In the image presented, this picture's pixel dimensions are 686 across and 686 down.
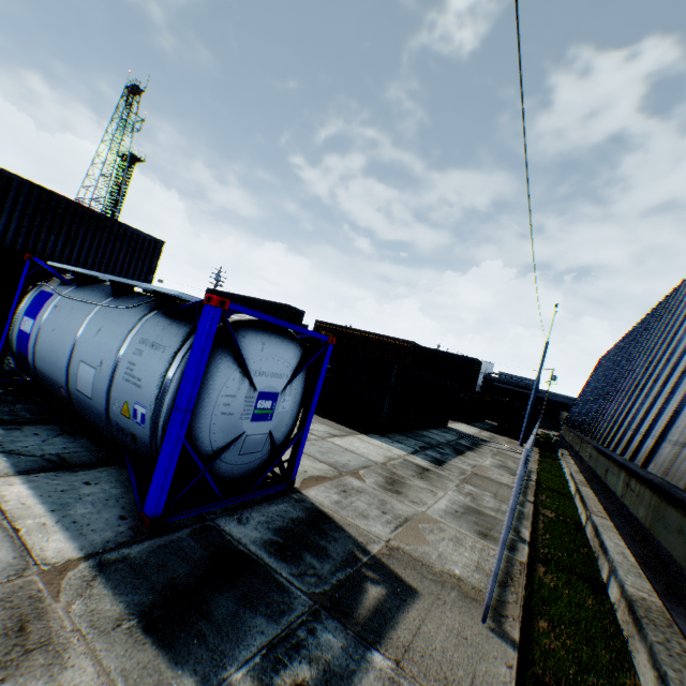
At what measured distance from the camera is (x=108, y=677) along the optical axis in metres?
2.50

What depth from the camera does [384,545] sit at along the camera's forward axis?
5473 mm

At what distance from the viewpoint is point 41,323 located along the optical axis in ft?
22.9

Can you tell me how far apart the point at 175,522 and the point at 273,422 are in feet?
6.41

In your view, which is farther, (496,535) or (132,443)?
(496,535)

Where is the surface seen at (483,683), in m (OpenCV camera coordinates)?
(1.38, 3.34, 3.37)

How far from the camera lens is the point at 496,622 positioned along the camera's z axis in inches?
171

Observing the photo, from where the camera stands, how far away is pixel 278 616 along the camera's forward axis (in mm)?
3473

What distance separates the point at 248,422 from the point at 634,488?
10.2 metres

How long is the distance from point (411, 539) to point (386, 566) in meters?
1.17

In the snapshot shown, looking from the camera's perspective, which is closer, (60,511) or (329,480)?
(60,511)

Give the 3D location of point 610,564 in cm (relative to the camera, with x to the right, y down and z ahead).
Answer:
(487, 403, 624)

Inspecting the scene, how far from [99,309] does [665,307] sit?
24294 mm

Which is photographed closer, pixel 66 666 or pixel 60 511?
pixel 66 666

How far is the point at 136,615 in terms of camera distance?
305 centimetres

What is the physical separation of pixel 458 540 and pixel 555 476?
12806mm

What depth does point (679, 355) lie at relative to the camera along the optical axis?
10898 millimetres

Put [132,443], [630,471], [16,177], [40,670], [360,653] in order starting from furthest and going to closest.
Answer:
1. [16,177]
2. [630,471]
3. [132,443]
4. [360,653]
5. [40,670]

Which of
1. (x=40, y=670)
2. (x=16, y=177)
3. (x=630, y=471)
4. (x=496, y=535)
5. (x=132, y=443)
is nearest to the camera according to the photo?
(x=40, y=670)

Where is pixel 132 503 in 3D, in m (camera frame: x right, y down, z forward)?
(-2.89, 2.20, 4.70)

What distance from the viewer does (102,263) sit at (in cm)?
1580

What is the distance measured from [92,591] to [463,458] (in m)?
13.6

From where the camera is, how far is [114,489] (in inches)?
193
